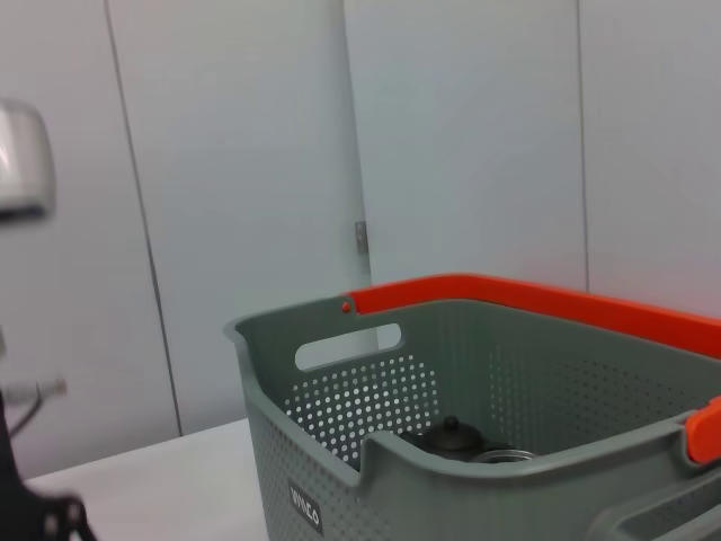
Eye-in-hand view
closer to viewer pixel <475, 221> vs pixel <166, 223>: pixel <475, 221>
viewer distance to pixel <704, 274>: 45.0 cm
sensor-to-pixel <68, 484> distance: 73.5 cm
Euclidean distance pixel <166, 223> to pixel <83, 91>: 16.0 cm
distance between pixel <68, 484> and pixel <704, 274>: 64.9 cm
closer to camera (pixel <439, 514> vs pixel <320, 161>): pixel <439, 514>
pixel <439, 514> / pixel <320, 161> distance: 58.5 cm
